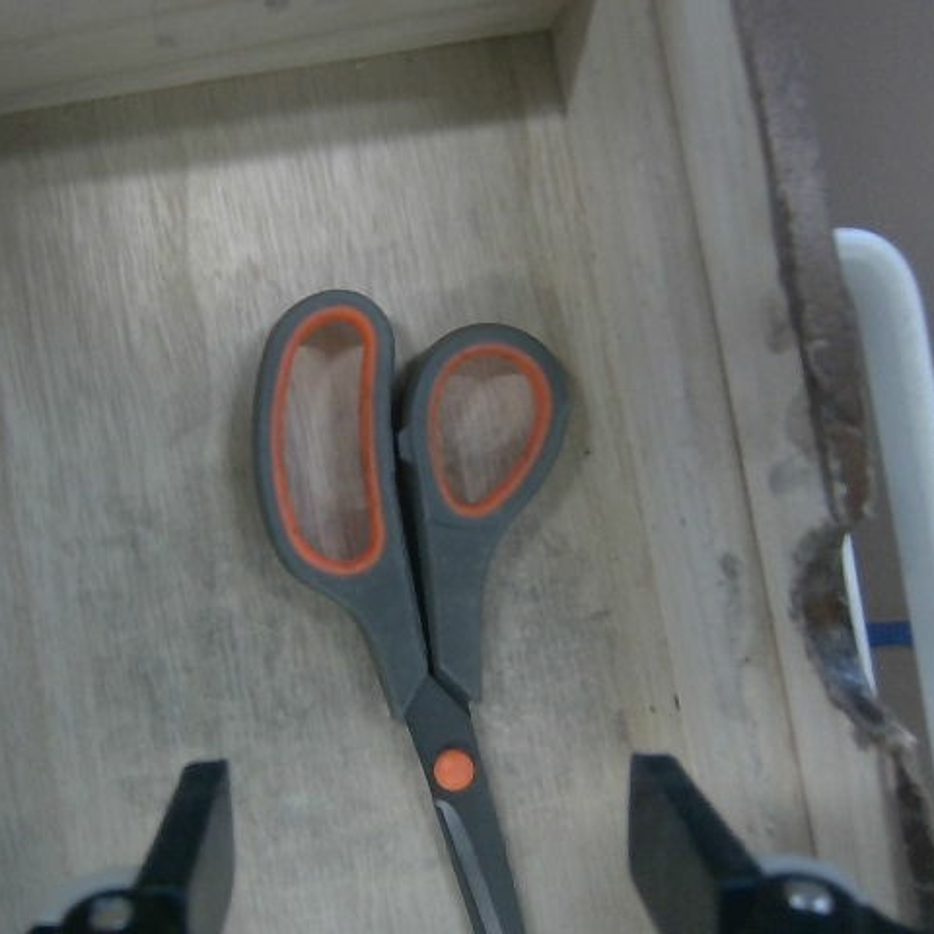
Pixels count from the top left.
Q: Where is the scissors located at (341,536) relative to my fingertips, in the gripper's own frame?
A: Left by 17 mm, up by 34 mm, forward by 70 mm.
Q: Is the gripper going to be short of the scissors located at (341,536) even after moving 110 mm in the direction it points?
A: No.
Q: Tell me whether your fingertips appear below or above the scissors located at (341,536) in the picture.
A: Below.
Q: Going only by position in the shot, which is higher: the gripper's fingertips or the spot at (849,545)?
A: The spot at (849,545).
